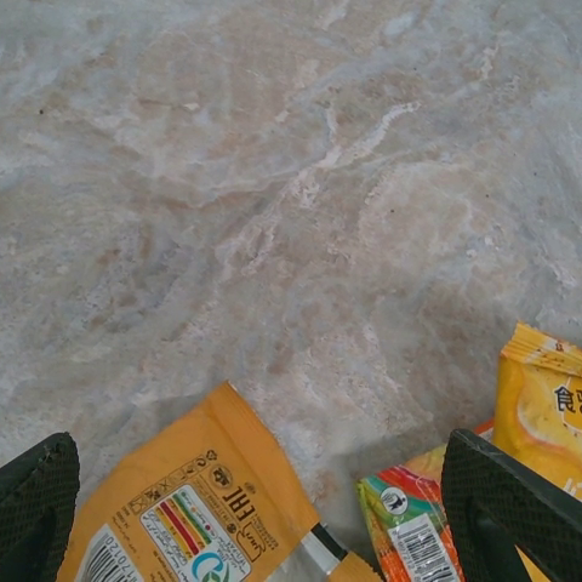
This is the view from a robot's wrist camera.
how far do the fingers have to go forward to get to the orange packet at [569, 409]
0.073 m ahead.
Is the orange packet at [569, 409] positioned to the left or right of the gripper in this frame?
My answer: right.
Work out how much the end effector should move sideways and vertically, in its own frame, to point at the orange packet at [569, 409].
Shift 0.121 m to the right and 0.052 m down.
